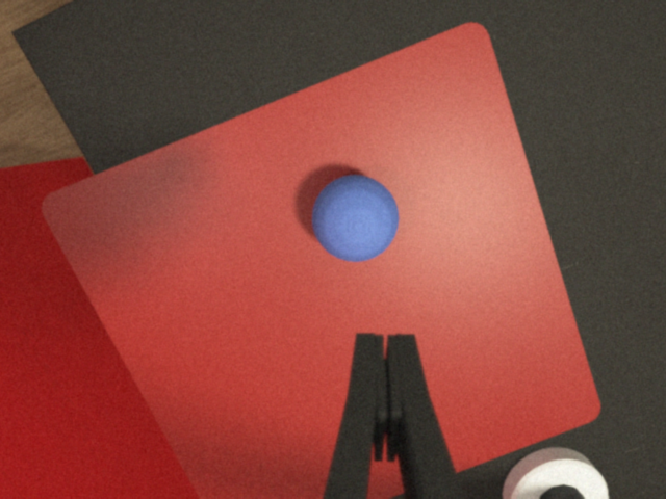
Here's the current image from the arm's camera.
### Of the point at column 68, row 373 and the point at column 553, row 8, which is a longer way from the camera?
point at column 68, row 373

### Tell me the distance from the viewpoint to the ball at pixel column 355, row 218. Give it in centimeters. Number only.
34.9

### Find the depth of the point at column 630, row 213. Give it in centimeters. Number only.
42.0

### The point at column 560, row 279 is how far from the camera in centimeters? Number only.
43.0

